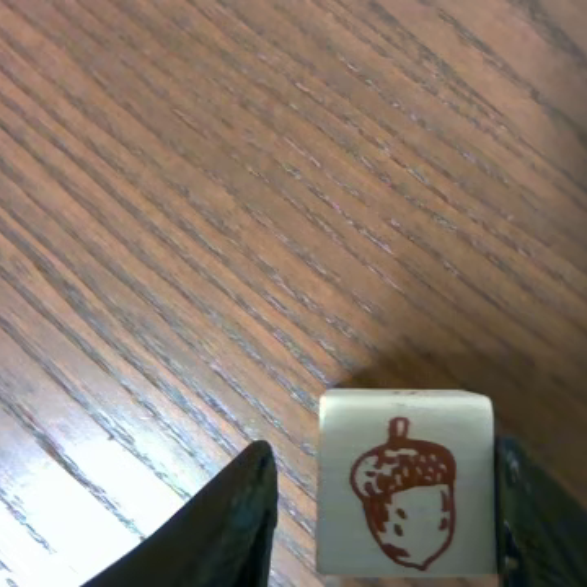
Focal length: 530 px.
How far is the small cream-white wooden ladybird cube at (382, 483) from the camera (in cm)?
8.6
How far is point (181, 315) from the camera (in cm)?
12.2
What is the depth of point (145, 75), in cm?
12.9
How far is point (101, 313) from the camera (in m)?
0.12
